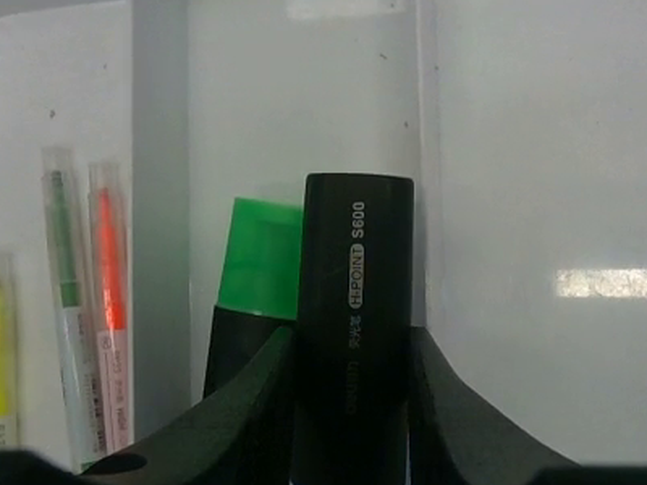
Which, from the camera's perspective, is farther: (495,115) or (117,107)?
(117,107)

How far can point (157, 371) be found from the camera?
18.7 centimetres

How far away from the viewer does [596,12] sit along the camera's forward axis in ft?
0.566

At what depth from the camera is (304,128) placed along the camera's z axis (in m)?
0.195

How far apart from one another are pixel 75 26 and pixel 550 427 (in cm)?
19.8

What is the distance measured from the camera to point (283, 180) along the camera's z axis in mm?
195

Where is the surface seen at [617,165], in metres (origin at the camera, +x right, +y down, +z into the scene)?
(0.081, -0.021, 0.167)

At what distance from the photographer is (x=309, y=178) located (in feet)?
0.477

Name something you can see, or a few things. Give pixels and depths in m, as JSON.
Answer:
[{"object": "blue-capped highlighter", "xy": [355, 280], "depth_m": 0.138}]

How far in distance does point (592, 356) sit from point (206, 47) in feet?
0.494

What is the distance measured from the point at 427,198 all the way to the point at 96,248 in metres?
0.107

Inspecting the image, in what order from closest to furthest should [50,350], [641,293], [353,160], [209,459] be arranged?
1. [209,459]
2. [641,293]
3. [353,160]
4. [50,350]

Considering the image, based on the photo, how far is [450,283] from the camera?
178mm

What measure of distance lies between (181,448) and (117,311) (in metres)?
0.131

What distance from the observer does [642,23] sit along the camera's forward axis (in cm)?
16.9

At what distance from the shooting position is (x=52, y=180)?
0.213 meters

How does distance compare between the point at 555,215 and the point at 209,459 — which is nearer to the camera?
the point at 209,459

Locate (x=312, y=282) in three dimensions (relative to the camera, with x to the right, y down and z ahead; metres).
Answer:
(-0.002, 0.009, 0.141)
